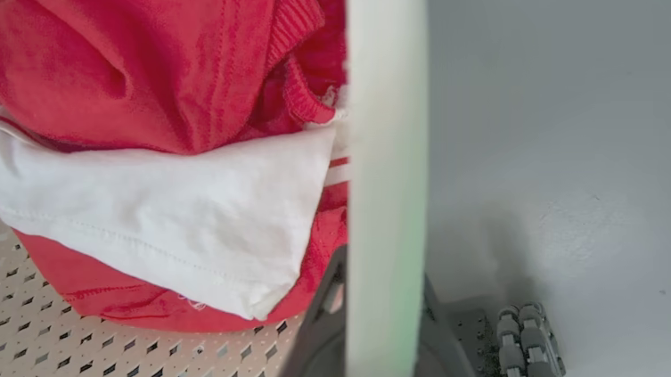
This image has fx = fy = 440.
Please identify which of the clothes @ x=153, y=49 and point x=644, y=53 is nearest the camera. Return JSON.
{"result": "clothes @ x=153, y=49"}

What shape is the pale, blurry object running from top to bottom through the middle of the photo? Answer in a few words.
Long straight vertical strip

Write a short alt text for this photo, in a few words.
Red and white fabric in a perforated basket

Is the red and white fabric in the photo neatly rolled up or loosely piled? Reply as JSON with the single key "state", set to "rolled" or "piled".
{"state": "piled"}

